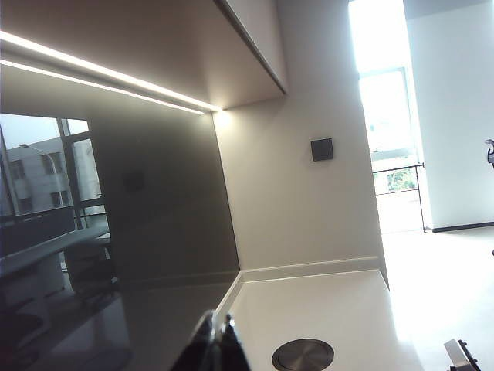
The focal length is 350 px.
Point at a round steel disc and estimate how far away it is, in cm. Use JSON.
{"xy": [302, 354], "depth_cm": 96.2}
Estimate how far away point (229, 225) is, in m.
1.54
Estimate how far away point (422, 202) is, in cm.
423.9
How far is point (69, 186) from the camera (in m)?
0.64
